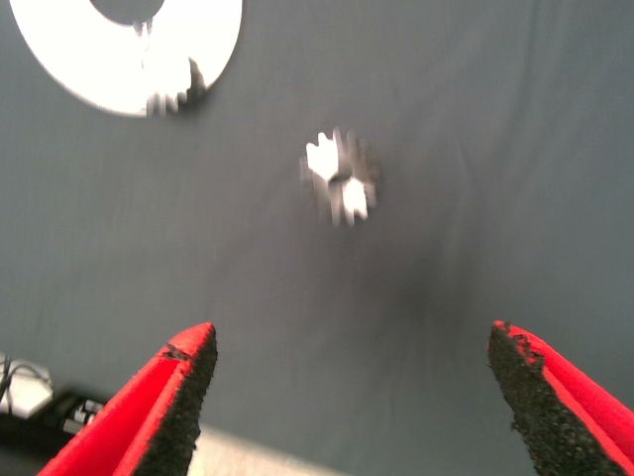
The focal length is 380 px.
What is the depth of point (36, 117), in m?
0.24
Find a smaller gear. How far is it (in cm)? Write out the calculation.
Pixel: (338, 171)
Edge pixels: (320, 133), (361, 219)
Size in the image = sqrt((361 - 320)^2 + (219 - 133)^2) = 95 px
True size: about 6.9 cm
Distance = focal length * true size / size in the image = 380 * 6.9 / 95 = 27.6 cm
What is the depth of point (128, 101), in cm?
24.4
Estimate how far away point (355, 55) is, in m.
0.24
